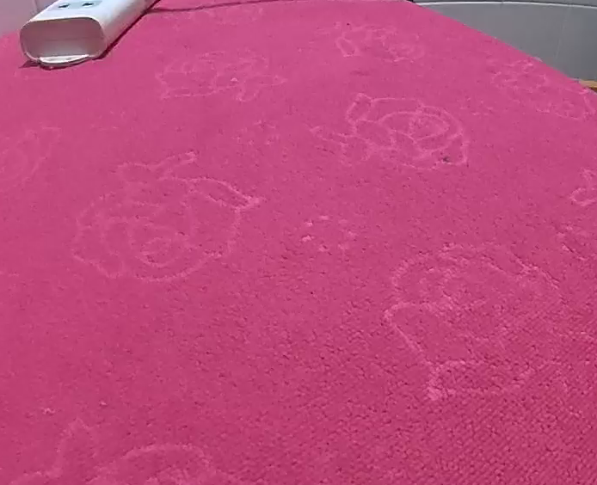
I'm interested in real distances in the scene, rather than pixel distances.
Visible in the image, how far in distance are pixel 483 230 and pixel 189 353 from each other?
0.350 feet

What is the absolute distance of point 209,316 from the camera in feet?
0.480

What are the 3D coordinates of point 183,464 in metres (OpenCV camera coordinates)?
(-0.027, 0.051, 0.113)

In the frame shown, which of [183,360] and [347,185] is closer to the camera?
[183,360]

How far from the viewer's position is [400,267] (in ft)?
0.531

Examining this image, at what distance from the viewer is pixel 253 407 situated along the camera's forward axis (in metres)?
0.125

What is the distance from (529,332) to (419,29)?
0.807ft

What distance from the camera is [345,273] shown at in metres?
0.159

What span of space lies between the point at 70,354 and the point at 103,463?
36 millimetres

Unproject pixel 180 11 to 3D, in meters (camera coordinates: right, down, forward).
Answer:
(-0.081, -0.168, 0.347)

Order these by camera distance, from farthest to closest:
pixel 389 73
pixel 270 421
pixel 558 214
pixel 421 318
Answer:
1. pixel 389 73
2. pixel 558 214
3. pixel 421 318
4. pixel 270 421

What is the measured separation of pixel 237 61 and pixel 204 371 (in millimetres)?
195

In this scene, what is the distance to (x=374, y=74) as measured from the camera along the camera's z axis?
10.46 inches

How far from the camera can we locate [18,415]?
120 mm

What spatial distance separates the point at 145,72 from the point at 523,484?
25.6 centimetres

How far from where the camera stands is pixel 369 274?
0.523 ft

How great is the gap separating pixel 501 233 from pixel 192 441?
12.4 centimetres

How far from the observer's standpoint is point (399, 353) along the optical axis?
138 millimetres

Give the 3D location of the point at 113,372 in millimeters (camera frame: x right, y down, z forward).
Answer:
(-49, 33, 131)

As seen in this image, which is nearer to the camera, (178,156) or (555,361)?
(555,361)

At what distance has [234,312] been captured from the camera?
147mm

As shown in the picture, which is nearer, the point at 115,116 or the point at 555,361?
the point at 555,361

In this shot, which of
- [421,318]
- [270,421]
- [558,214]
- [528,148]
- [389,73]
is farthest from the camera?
[389,73]
